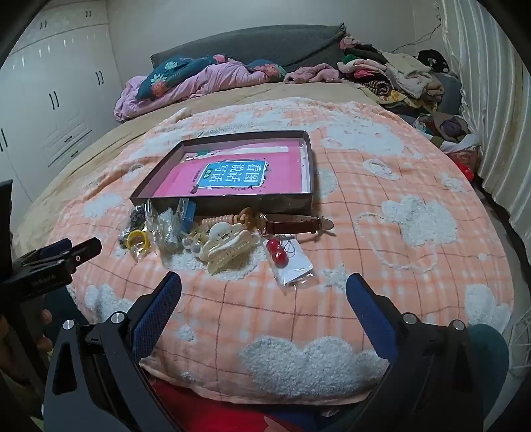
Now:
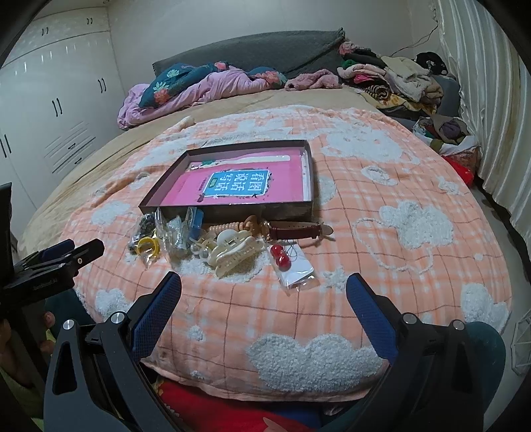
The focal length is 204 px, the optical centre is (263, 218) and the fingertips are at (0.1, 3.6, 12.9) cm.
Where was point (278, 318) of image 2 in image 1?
[275, 319]
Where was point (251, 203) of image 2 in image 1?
[246, 195]
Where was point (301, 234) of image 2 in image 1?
[299, 228]
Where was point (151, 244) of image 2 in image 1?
[142, 237]
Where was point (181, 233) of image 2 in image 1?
[172, 226]
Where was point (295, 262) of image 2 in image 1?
[293, 258]
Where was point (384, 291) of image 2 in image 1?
[387, 291]
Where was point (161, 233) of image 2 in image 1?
[151, 225]
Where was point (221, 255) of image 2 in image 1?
[214, 249]
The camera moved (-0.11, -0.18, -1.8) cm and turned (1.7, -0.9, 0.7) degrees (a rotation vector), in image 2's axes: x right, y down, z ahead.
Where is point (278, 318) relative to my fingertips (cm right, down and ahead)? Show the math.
Same point in image 1: (275, 319)
Lens distortion: small
With the camera's turn undone = (275, 319) rotated by (-1.7, 0.9, -0.7) degrees = (280, 327)
Disparity in y = 327 - 318 = 9 px, too small to triangulate
Depth by eye ≈ 20.3 cm
Right of the camera ≈ 1.7 cm
Down from the camera ≈ 10.9 cm
From the fingertips = (right, down, depth) - fingertips = (1.7, 10.9, 20.3) - (0.1, 3.6, 12.9) = (1.6, 7.3, 7.4) cm
If I closed now, would that point be between the fingertips? no
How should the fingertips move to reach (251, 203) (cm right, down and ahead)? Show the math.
Same point in image 1: (246, 195)
Lens distortion: small
With the camera's turn undone = (246, 195) rotated by (-1.7, 0.9, -0.7) degrees = (249, 201)
Disparity in x = 249 - 251 = -2 px, too small to triangulate
Depth by eye ≈ 28.5 cm
Right of the camera = (x - centre x) · depth / focal length = (251 - 263) · 28.5 / 204 = -1.7 cm
Down from the camera = (y - centre y) · depth / focal length = (203 - 218) · 28.5 / 204 = -2.1 cm
From the fingertips = (right, down, depth) - fingertips = (-1.7, -2.1, 28.5) - (0.1, 3.6, 12.9) = (-1.8, -5.7, 15.6) cm
If I closed now, would that point be between the fingertips? no
